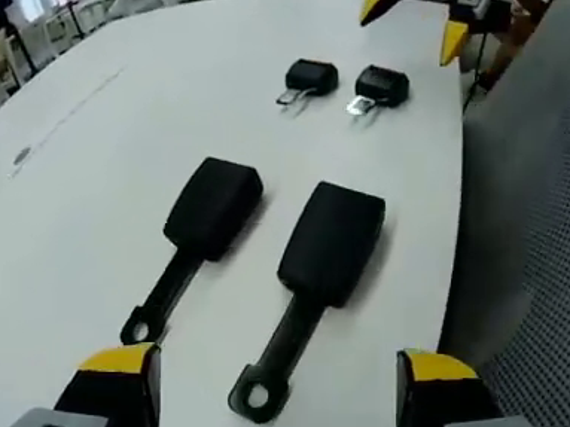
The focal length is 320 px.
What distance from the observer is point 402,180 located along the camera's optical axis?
247 mm

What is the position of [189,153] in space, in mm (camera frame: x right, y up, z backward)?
(-95, 59, -301)

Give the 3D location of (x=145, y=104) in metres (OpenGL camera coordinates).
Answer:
(-0.188, 0.145, -0.380)

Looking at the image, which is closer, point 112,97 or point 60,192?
point 60,192

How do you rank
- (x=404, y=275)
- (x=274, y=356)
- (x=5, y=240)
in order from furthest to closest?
(x=5, y=240)
(x=404, y=275)
(x=274, y=356)

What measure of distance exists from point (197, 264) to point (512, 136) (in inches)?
11.02

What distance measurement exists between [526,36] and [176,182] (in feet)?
3.329

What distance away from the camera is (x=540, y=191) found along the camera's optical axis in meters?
0.168

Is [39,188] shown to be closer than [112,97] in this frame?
Yes

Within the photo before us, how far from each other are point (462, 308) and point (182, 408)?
199 mm

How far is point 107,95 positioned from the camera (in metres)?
0.423

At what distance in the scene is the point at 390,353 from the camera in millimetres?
172

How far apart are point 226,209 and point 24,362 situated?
235mm

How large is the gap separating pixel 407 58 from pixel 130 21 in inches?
32.42

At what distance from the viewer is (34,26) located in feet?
7.416

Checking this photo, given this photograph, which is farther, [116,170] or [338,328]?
[116,170]

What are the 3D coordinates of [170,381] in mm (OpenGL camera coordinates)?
(-74, -111, -177)

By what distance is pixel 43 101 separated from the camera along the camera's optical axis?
489 millimetres

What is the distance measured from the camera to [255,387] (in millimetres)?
168

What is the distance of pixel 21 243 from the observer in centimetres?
26.6

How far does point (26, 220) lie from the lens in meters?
0.285

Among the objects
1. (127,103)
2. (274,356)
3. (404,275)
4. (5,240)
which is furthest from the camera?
(127,103)
